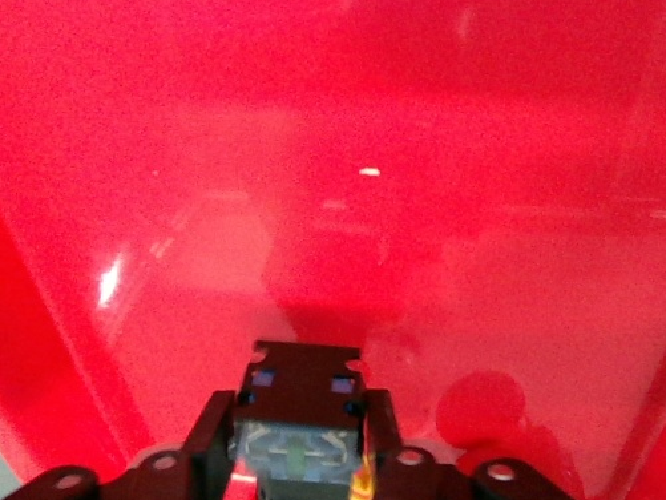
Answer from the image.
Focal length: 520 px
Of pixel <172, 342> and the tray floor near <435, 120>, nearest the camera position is the tray floor near <435, 120>.
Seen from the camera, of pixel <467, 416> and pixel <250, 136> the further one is pixel <467, 416>.
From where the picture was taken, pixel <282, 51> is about 12.1 cm away.
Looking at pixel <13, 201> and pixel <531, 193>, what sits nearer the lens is pixel <531, 193>.
